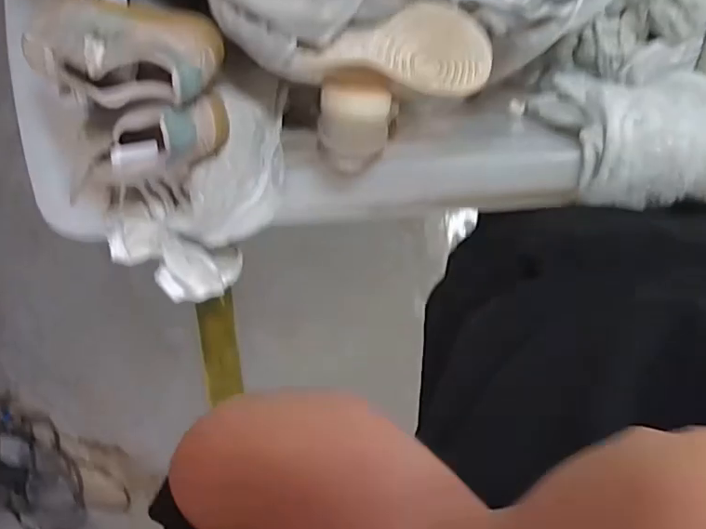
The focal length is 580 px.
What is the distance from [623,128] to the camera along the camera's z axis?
592 millimetres

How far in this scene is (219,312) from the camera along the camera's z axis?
1624 millimetres

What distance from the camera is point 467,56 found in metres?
0.582

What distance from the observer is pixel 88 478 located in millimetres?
2102

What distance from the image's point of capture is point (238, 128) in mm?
577

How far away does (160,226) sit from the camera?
2.094 feet

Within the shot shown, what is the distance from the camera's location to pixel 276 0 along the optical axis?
491 millimetres

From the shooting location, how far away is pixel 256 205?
62.0 cm

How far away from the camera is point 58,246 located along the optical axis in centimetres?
152.9
